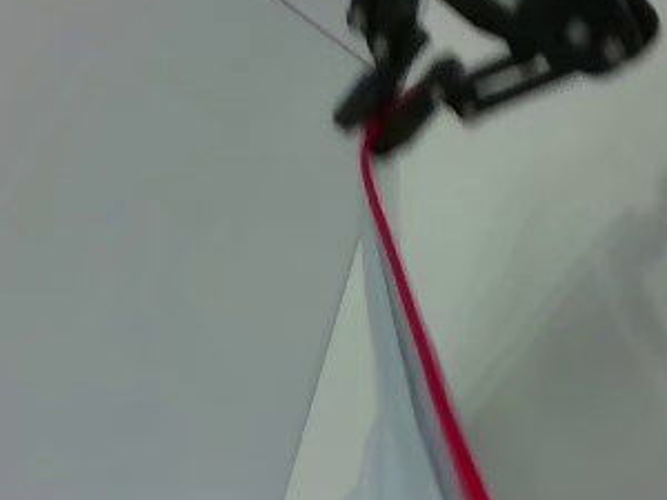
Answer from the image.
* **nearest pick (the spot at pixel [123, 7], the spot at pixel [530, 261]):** The spot at pixel [530, 261]
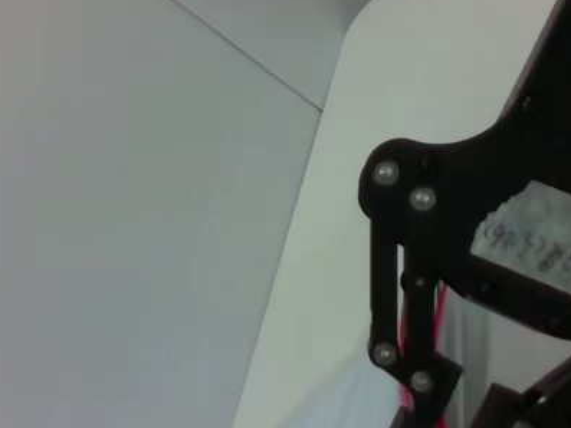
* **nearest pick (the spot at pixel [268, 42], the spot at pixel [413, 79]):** The spot at pixel [413, 79]
